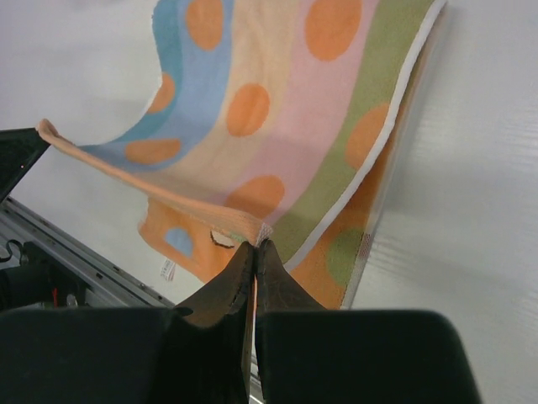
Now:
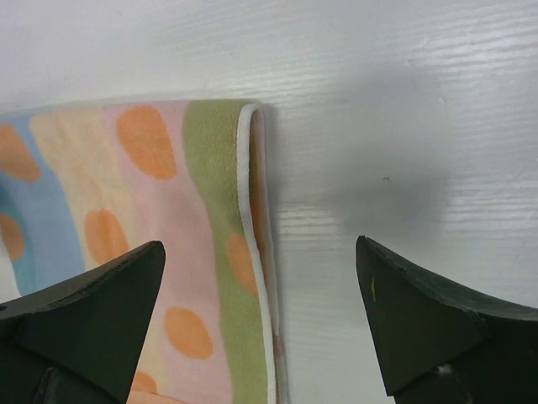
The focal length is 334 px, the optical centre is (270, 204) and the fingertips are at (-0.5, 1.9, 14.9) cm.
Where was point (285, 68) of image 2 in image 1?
out of view
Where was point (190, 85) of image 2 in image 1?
out of view
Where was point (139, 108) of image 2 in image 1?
out of view
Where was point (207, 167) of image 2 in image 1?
[385, 38]
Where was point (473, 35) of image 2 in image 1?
out of view
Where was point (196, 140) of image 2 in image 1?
[387, 15]
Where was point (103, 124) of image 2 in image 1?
[300, 3]
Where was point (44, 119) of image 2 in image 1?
out of view
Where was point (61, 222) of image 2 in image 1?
[216, 88]
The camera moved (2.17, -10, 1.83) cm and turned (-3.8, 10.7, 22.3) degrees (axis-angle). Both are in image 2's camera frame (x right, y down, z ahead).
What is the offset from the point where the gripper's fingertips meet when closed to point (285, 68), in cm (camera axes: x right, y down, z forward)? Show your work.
Match in image 1: out of view, so can't triangulate
Depth by eye ≈ 16.5 cm
Right of the camera = (x - centre x) · depth / focal length = (285 - 270) · 16.5 / 334 = 0.7 cm
Down from the camera = (y - centre y) · depth / focal length = (68 - 204) · 16.5 / 334 = -6.7 cm
From the fingertips = (right, down, depth) - fingertips = (0.7, -6.7, 16.5) - (-0.5, 1.9, 14.9) = (1.2, -8.6, 1.6) cm
Between the fingers? no
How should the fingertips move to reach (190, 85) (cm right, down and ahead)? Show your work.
Match in image 1: out of view, so can't triangulate
Depth by eye ≈ 18.6 cm
Right of the camera = (x - centre x) · depth / focal length = (190 - 270) · 18.6 / 334 = -4.5 cm
Down from the camera = (y - centre y) · depth / focal length = (85 - 204) · 18.6 / 334 = -6.6 cm
From the fingertips = (right, down, depth) - fingertips = (-4.5, -6.6, 18.6) - (-0.5, 1.9, 14.9) = (-4.0, -8.5, 3.7) cm
Between the fingers? no
